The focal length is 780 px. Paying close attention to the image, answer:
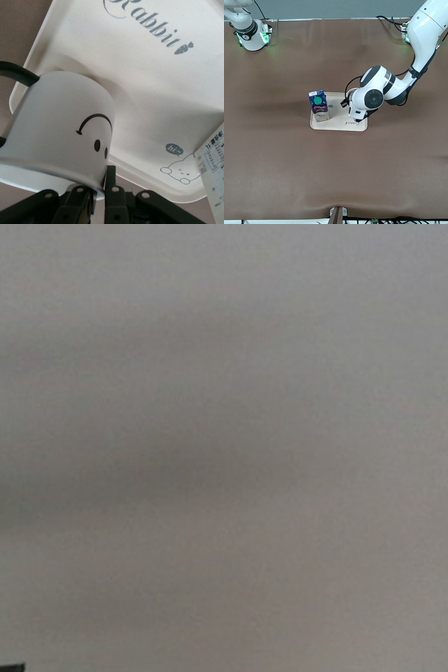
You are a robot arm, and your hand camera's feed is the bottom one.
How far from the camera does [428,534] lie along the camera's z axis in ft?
1.965

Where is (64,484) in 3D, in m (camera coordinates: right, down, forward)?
(-0.119, 0.027, 0.608)

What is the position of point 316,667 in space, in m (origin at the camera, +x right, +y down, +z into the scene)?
(0.077, 0.178, 0.639)

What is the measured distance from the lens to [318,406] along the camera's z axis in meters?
0.575

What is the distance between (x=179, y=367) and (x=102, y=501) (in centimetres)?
12.1

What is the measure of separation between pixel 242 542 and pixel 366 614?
117 mm

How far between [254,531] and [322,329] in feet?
0.544

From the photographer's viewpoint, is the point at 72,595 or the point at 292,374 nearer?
the point at 292,374

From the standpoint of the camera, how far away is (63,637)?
0.647 m

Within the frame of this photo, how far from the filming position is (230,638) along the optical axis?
637mm

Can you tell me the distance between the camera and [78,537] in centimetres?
62.0

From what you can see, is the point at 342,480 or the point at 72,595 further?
the point at 72,595

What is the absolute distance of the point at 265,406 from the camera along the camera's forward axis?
578 mm

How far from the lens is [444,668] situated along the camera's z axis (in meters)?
0.632

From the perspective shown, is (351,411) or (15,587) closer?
(351,411)

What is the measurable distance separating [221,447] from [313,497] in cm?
8.0

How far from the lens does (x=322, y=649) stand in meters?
0.634

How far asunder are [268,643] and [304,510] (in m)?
0.117

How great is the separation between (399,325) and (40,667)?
1.296 ft

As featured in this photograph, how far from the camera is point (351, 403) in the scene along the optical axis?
573mm

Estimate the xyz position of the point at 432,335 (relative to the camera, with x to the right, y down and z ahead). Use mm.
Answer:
(154, -83, 553)
